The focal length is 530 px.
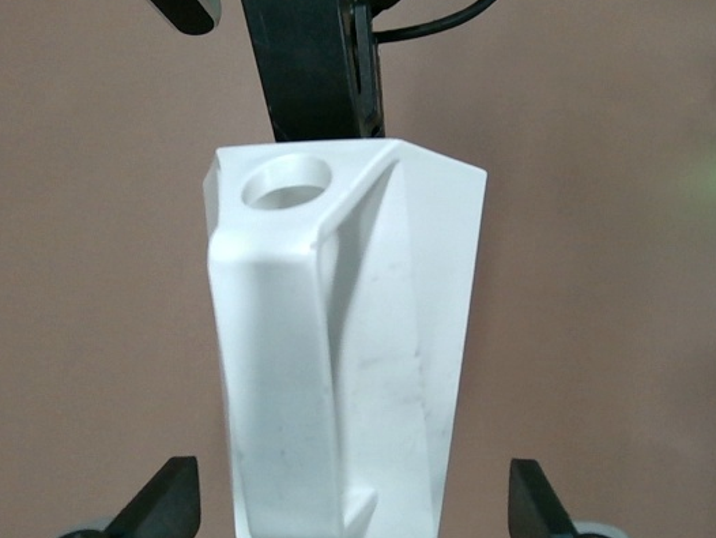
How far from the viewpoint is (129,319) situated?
0.50 m

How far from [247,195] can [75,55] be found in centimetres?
52.8

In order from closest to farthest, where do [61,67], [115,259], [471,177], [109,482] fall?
[471,177], [109,482], [115,259], [61,67]

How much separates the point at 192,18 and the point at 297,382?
194 mm

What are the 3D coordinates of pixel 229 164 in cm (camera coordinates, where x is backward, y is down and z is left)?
(-15.2, -2.9, 3.6)

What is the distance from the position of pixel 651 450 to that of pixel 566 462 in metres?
0.09

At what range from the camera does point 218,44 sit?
571mm

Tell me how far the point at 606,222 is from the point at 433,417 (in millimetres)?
473

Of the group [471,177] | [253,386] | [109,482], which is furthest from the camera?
[109,482]

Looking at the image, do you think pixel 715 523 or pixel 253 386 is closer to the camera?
pixel 253 386

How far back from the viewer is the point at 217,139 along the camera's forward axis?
1.793 ft

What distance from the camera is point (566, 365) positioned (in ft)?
1.70

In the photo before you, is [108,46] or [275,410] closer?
[275,410]

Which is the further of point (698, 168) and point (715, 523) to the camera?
point (698, 168)

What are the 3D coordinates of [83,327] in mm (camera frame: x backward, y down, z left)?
(-498, 55, 253)

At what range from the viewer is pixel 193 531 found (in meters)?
0.15

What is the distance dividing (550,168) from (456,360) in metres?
0.46

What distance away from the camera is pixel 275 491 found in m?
0.14

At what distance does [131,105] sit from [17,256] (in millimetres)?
183

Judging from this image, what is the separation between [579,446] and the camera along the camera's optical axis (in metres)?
0.50

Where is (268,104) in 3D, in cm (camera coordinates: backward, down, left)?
(-21.0, -6.4, 3.4)

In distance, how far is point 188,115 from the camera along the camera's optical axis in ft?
1.81

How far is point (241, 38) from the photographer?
57.4 cm
